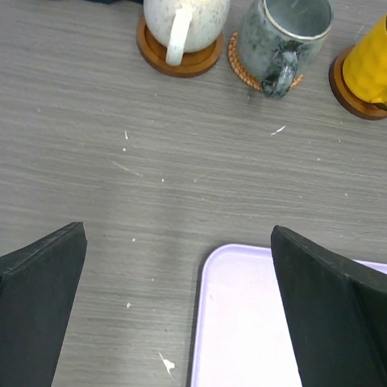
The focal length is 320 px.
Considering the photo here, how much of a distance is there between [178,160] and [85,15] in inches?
8.67

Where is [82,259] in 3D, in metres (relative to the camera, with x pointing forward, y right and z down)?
(0.143, -0.051, 0.031)

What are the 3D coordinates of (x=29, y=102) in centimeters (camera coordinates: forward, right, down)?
(34.5, -18.4, -10.1)

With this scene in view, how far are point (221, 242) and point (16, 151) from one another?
0.242 meters

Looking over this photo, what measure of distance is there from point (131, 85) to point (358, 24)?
1.152 ft

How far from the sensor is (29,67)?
356 mm

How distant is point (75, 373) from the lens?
28.8cm

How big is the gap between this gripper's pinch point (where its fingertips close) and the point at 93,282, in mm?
199

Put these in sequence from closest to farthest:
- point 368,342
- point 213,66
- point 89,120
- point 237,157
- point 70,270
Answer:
point 368,342 < point 70,270 < point 89,120 < point 237,157 < point 213,66

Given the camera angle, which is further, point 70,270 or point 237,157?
point 237,157

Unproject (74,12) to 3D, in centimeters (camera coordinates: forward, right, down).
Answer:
(38.5, -14.8, -22.5)

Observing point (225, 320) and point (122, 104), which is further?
point (122, 104)

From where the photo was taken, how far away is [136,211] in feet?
1.105

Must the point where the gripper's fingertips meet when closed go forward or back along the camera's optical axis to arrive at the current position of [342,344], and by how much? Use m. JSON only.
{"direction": "back", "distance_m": 0.064}

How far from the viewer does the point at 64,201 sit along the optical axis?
1.067 ft

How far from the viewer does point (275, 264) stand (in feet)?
0.467

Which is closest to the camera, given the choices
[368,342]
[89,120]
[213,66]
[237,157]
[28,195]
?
[368,342]

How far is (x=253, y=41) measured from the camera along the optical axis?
341 mm

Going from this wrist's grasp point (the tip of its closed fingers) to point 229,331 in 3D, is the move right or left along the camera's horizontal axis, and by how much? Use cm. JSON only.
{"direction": "right", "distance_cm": 4.4}

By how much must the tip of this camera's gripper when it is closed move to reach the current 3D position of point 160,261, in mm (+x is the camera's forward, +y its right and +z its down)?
(179, -27, 53)

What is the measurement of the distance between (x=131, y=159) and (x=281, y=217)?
0.602ft

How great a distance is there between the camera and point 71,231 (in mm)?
129

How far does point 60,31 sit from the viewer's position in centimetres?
37.5

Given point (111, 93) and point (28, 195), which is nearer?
point (28, 195)

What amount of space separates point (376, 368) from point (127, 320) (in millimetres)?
271

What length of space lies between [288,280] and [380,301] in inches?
2.29

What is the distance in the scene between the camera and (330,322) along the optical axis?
0.092 meters
